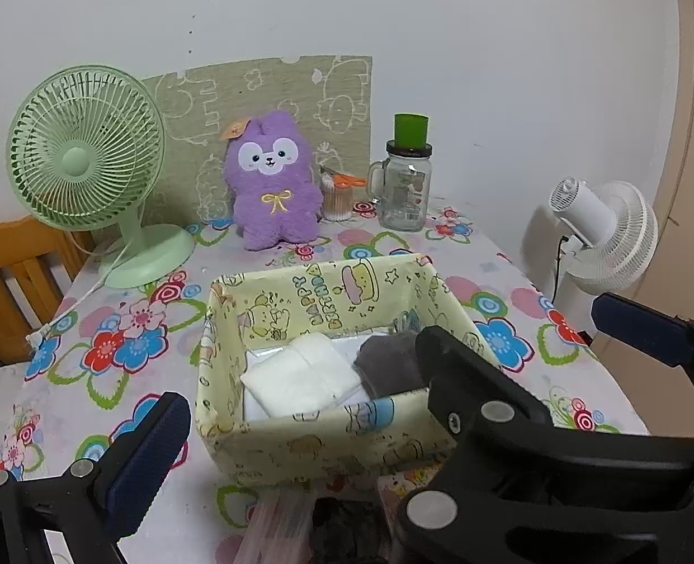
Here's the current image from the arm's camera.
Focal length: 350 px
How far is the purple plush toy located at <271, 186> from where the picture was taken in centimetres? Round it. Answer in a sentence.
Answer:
Seen from the camera, the purple plush toy located at <271, 186> lies at a depth of 48 cm.
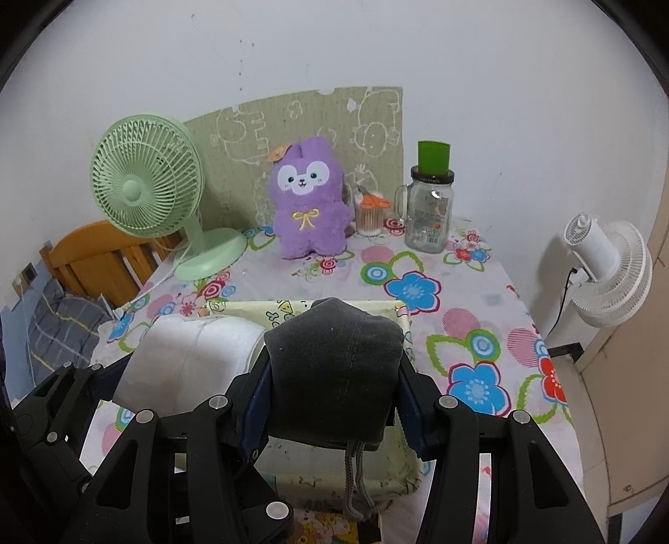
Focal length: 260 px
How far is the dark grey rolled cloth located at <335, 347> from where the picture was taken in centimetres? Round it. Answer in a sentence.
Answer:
Seen from the camera, the dark grey rolled cloth located at <335, 347> lies at a depth of 10 cm.
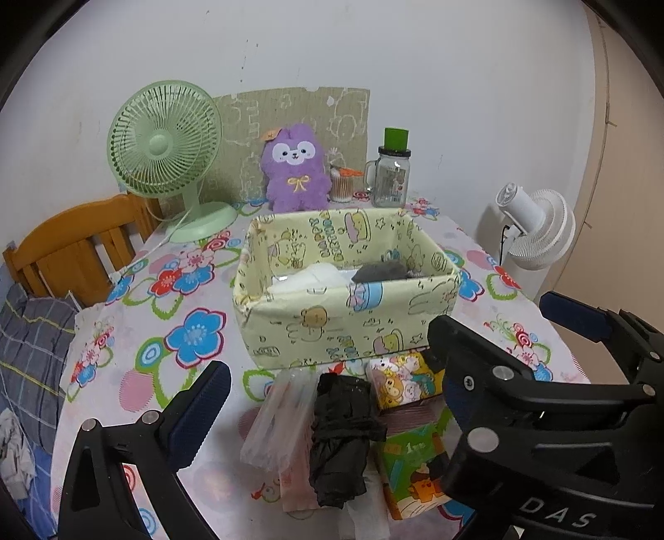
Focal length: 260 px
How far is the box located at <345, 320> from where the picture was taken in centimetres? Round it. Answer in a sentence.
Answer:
Seen from the camera, the box located at <345, 320> lies at a depth of 20 cm.
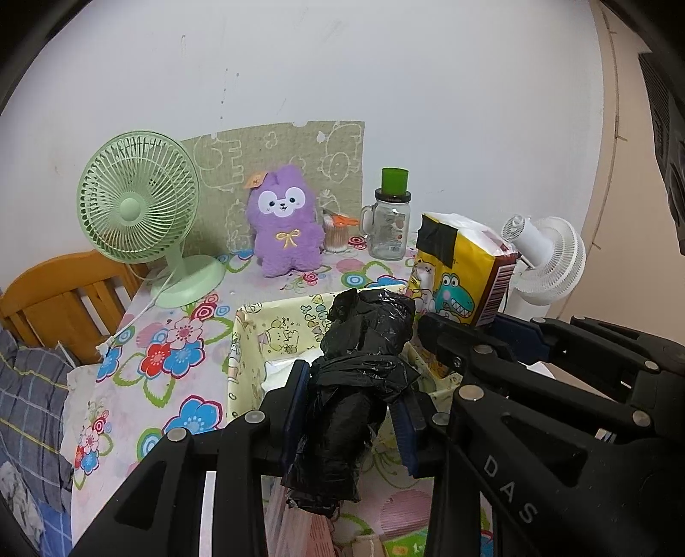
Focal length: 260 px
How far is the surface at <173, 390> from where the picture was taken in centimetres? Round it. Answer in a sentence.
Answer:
Seen from the camera, the surface at <173, 390> lies at a depth of 28 cm.
